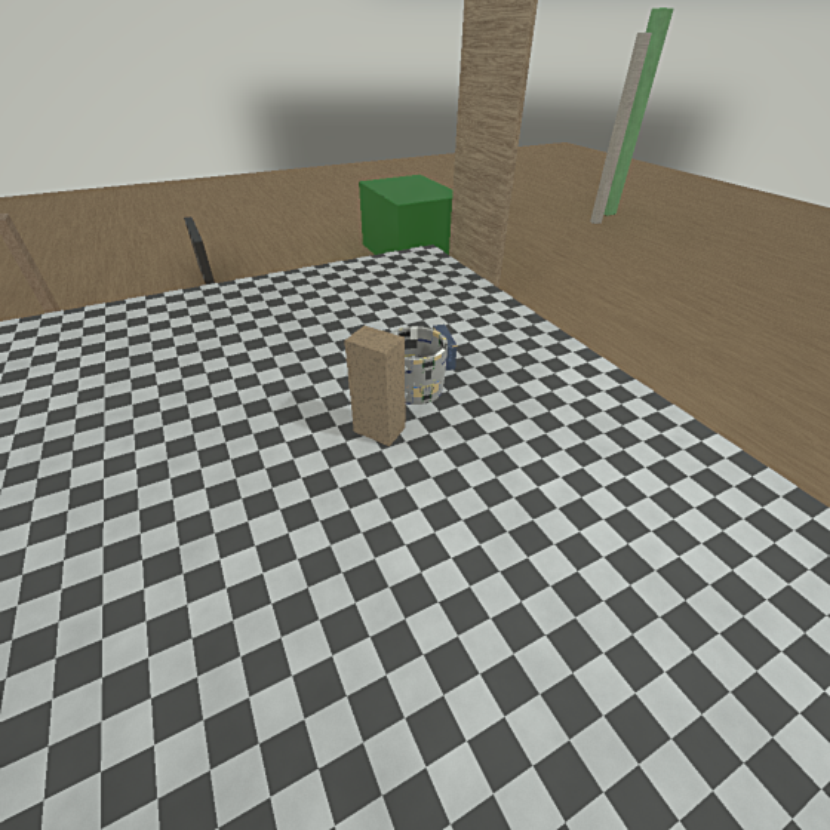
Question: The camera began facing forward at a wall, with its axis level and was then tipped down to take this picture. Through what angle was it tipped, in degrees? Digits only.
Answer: 40

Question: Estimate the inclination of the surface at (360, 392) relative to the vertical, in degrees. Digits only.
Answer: 0

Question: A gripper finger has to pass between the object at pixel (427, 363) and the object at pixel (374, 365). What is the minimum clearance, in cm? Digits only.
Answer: 1.6

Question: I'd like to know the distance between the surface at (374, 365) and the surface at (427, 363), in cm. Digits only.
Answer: 11.5

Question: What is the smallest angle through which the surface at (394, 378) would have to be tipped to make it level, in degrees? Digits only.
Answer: 90

